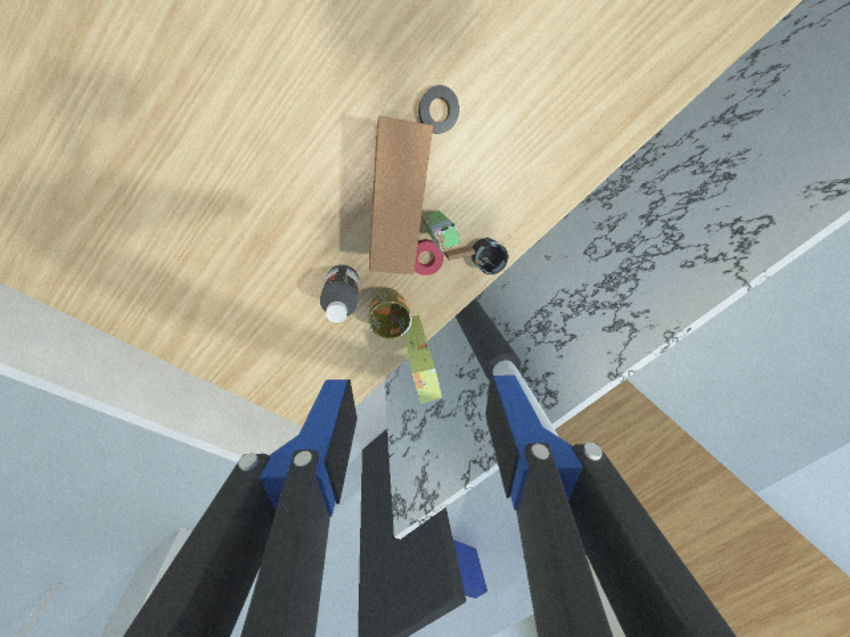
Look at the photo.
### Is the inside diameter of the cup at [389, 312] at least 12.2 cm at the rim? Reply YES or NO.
NO

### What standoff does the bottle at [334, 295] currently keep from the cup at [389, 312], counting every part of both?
2.8 cm

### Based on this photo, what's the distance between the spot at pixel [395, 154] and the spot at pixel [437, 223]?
12.3 cm

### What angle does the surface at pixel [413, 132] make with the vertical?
90 deg

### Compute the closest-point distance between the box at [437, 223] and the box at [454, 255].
4.5 cm

